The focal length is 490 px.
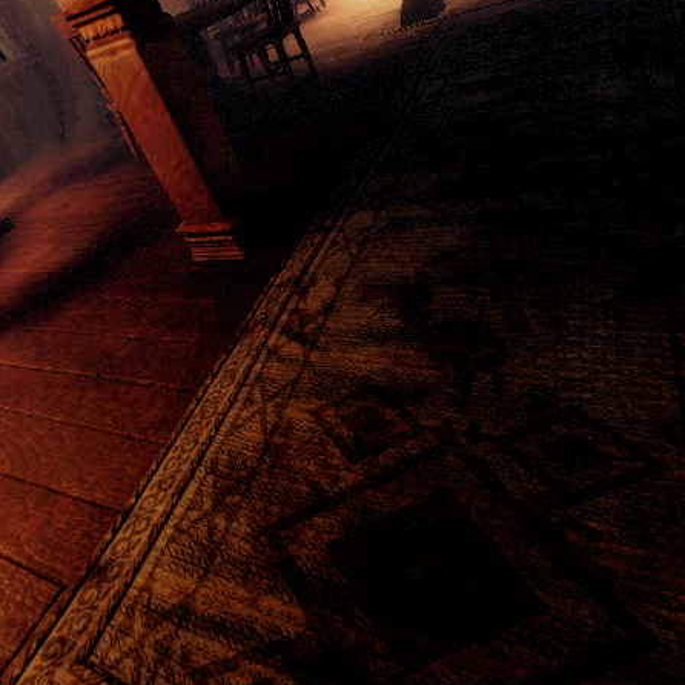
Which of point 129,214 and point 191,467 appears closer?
point 191,467

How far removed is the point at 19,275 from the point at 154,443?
7.31 ft

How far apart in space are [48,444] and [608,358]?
2.02 meters

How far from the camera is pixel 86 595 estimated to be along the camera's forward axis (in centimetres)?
141

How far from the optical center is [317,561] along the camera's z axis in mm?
1291

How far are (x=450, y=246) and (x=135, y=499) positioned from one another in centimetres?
149

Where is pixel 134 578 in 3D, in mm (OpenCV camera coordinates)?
(-588, 656, 1399)

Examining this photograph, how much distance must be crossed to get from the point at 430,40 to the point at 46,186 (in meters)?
3.87

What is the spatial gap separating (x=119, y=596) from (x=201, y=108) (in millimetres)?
1957

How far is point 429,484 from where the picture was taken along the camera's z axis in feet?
4.42

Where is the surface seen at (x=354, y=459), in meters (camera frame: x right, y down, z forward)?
(0.03, 0.34, 1.47)

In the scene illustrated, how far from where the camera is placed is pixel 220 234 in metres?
2.43

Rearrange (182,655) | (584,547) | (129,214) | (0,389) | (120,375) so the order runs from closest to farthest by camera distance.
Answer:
(584,547)
(182,655)
(120,375)
(0,389)
(129,214)

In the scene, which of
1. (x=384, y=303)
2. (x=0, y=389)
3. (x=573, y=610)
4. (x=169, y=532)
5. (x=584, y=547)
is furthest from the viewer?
(x=0, y=389)

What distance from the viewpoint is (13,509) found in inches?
68.6

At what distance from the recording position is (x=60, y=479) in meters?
1.78

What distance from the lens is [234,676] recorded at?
1161mm

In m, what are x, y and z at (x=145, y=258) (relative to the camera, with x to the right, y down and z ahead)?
(-1.18, -0.50, 2.84)

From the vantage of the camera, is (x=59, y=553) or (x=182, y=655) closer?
(x=182, y=655)

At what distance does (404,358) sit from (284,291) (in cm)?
72

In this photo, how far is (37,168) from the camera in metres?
5.25

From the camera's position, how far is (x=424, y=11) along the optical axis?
4998mm

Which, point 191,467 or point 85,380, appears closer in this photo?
point 191,467
